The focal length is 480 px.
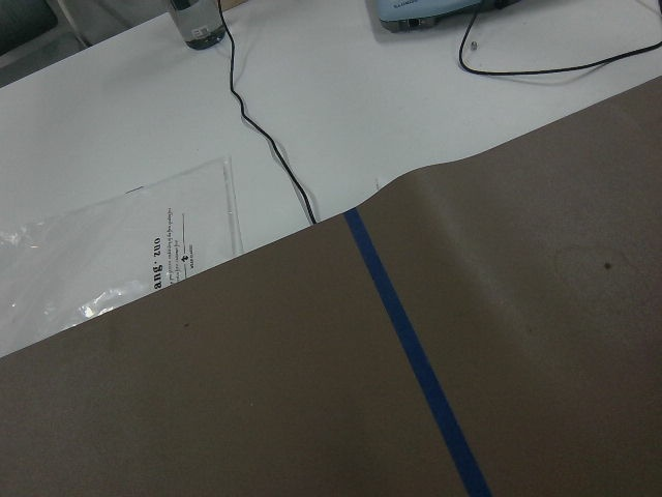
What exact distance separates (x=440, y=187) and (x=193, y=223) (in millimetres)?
302

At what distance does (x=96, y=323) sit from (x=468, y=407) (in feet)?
0.874

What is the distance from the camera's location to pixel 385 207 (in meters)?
0.339

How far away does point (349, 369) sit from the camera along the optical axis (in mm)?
282

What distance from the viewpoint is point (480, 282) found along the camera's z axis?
0.290 meters

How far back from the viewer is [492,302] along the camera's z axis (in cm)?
28.1

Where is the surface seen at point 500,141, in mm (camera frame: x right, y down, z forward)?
(170, -111, 487)

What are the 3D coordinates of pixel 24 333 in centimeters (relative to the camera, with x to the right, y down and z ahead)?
(-32.4, 8.7, 50.5)

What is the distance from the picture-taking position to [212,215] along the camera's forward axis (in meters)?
0.532

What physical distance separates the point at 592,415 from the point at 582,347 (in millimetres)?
36

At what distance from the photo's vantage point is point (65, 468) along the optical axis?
29.6 cm

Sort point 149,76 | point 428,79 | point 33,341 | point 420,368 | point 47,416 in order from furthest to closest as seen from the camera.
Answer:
point 149,76 > point 428,79 > point 33,341 > point 47,416 > point 420,368

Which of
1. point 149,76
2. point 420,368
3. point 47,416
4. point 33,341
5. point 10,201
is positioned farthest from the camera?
point 149,76

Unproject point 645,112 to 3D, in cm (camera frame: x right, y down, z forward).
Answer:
(21.5, -9.5, 32.7)

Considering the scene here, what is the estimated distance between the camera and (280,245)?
34.8 centimetres

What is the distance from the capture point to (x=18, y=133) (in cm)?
75.7

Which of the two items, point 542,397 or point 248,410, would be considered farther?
point 248,410

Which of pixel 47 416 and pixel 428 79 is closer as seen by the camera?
pixel 47 416

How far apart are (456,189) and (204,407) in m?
0.217

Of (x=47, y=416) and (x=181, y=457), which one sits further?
(x=47, y=416)

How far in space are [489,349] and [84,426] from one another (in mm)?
257

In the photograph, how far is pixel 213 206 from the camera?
1.773 feet

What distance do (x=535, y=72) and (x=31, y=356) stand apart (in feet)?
1.805
